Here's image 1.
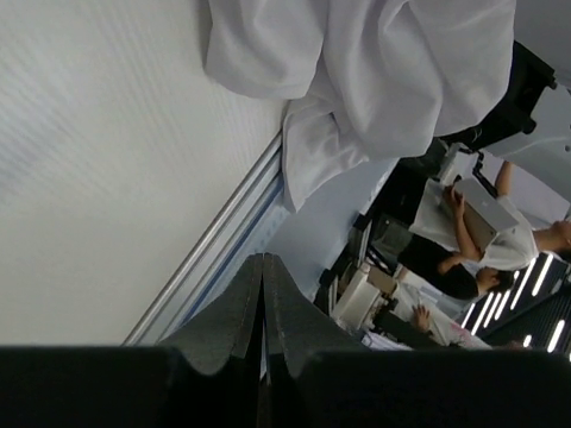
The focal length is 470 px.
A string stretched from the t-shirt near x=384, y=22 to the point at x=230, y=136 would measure 4.5 in.
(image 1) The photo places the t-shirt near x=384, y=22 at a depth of 10.2 in.
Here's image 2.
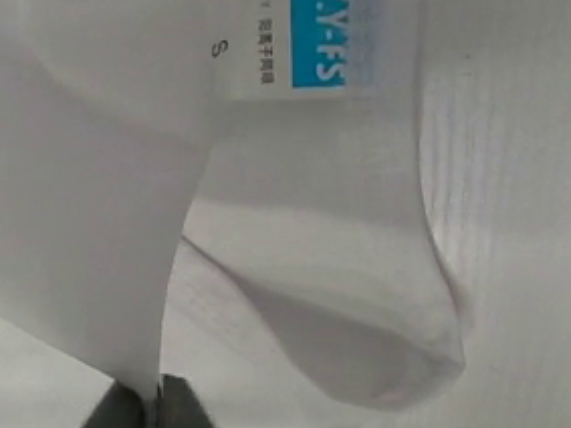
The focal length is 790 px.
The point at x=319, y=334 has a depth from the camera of 8.5 in.
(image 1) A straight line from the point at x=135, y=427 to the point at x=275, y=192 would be 15.3 in long.
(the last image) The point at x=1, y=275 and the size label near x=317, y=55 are 5.1 in apart.
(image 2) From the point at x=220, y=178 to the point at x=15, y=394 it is 5.9 in.
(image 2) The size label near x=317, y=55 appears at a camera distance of 6.2 in.
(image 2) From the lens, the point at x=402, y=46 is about 6.0 in away.
